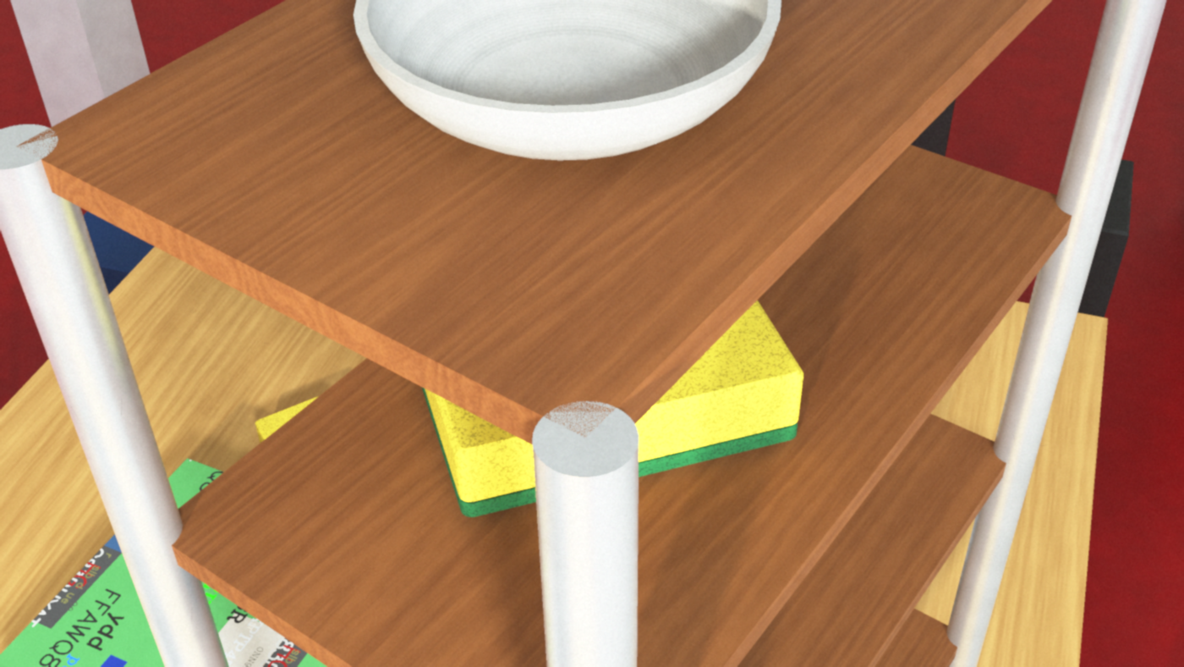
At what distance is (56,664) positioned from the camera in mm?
818

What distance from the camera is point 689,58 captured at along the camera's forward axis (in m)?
0.34

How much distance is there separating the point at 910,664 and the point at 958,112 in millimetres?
2604

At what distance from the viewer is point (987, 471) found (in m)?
0.62

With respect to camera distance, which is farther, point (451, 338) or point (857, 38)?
point (857, 38)

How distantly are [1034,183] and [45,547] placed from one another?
2.40 metres

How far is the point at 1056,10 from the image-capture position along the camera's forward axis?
3481 millimetres

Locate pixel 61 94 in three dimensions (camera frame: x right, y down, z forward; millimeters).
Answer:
(-1120, -504, 2873)

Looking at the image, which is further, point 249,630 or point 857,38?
point 249,630

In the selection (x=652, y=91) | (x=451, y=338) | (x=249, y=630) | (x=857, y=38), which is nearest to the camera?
(x=451, y=338)

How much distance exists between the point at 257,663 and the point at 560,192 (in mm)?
591

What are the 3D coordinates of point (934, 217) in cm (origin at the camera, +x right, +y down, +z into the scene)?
(13.4, -4.5, 53.0)

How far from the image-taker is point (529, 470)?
41.1cm

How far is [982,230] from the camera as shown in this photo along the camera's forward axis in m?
0.52

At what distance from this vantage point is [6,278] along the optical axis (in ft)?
8.93

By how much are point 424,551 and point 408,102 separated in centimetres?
15.9

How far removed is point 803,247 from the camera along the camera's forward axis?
11.91 inches

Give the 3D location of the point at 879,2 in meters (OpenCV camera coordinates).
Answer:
(0.079, -0.090, 0.372)

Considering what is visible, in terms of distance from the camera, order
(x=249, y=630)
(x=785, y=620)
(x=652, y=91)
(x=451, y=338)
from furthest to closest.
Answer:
(x=249, y=630)
(x=785, y=620)
(x=652, y=91)
(x=451, y=338)

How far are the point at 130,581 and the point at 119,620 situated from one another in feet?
0.10

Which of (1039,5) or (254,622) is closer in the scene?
(1039,5)

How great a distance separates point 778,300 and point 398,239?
0.23 meters

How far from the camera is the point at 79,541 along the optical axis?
3.189 feet
